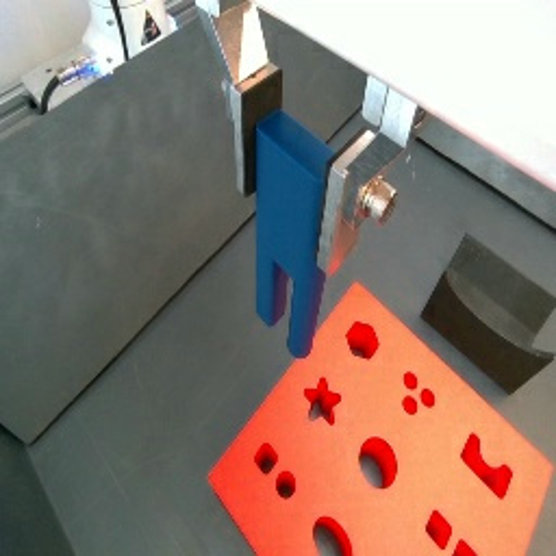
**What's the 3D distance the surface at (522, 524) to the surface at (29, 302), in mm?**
about 496mm

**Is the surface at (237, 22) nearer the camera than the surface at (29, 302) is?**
yes

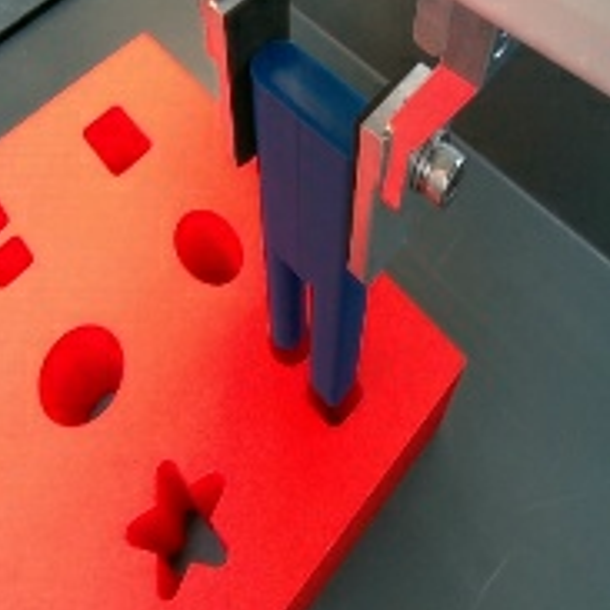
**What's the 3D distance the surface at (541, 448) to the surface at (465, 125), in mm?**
about 150mm

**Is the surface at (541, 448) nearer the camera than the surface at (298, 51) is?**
no

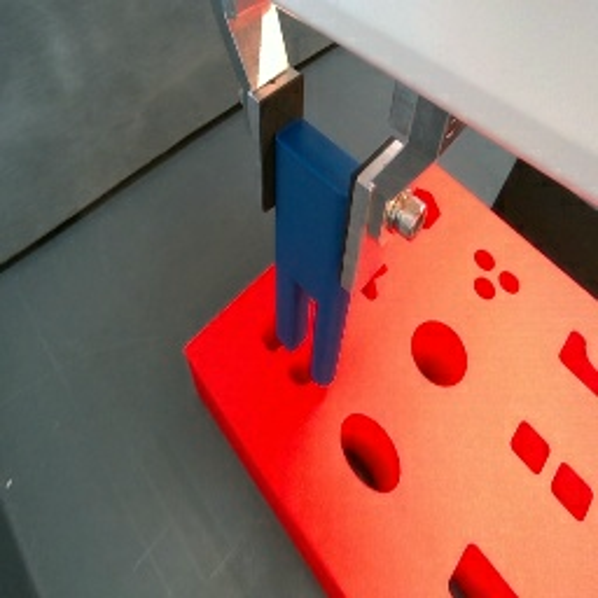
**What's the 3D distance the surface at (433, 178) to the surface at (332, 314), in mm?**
about 186mm

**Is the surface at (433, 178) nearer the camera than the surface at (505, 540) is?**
no

